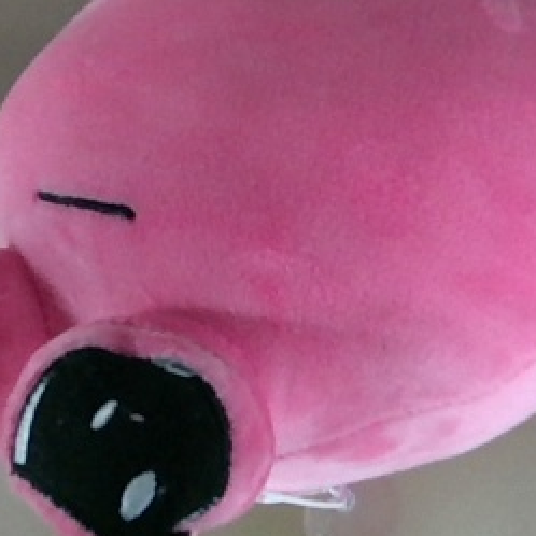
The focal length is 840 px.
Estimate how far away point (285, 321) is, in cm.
16.2
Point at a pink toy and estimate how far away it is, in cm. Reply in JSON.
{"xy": [332, 207], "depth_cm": 16.5}
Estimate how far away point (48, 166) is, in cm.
18.3
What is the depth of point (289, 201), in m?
0.17
